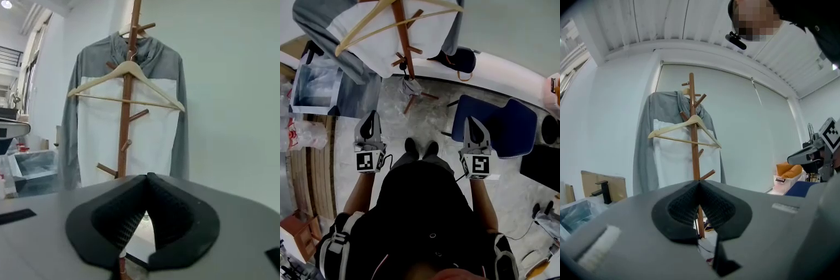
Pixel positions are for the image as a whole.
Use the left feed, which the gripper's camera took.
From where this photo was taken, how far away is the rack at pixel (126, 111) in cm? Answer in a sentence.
The distance between the lens and the rack at pixel (126, 111) is 45.2 centimetres.

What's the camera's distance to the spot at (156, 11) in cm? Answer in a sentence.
The camera depth at the spot at (156, 11) is 70.3 centimetres.

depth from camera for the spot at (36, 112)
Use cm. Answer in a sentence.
Seen from the camera, the spot at (36, 112) lies at a depth of 184.0 centimetres.

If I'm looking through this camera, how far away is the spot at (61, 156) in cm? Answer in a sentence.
The photo places the spot at (61, 156) at a depth of 49.7 centimetres.

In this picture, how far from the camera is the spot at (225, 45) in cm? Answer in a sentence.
Relative to the camera, the spot at (225, 45) sits at a depth of 52.6 centimetres.

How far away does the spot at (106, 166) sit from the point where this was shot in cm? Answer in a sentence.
The z-distance from the camera to the spot at (106, 166) is 56.2 centimetres.

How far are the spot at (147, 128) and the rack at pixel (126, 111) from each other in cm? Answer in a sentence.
Between the spot at (147, 128) and the rack at pixel (126, 111), the distance is 11.1 centimetres.

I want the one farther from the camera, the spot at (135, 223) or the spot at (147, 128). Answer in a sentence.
Looking at the spot at (135, 223) and the spot at (147, 128), the one further back is the spot at (147, 128).

